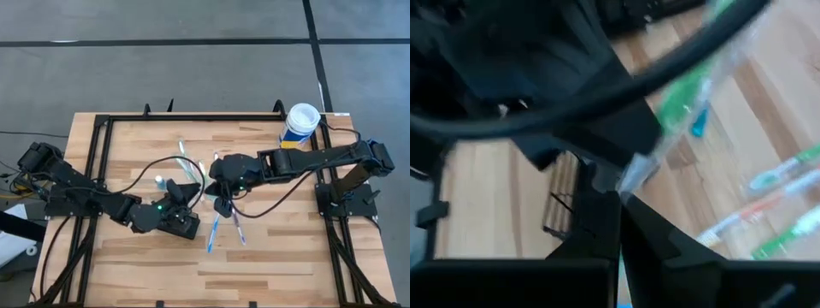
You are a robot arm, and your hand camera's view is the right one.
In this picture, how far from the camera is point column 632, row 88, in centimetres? 9.7
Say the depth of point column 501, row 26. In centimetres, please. 9.5
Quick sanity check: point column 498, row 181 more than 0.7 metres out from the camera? no
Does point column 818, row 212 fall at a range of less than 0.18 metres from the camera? no
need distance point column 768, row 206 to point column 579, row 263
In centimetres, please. 35.3
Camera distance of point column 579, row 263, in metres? 0.035
